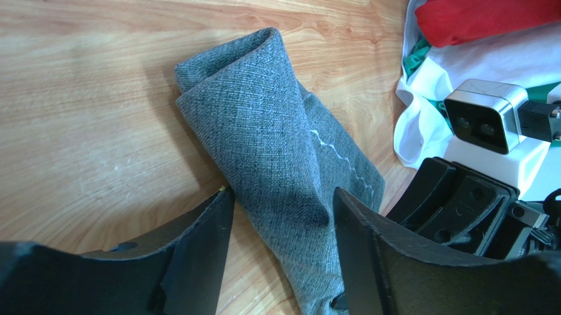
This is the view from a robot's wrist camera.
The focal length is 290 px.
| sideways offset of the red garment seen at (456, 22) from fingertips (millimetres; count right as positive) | 214 |
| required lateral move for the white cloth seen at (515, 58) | right |
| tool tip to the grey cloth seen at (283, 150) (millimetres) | 29 |
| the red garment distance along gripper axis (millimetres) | 279 |
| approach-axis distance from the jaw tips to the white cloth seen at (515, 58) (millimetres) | 234 |
